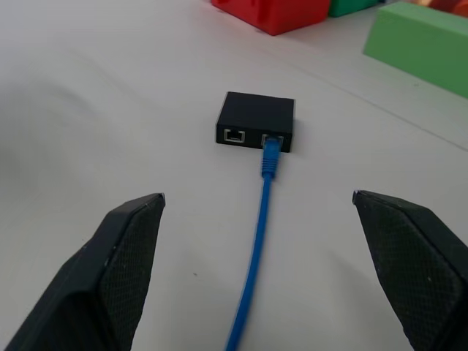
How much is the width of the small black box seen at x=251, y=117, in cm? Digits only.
5.3
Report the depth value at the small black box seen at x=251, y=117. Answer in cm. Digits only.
21.0
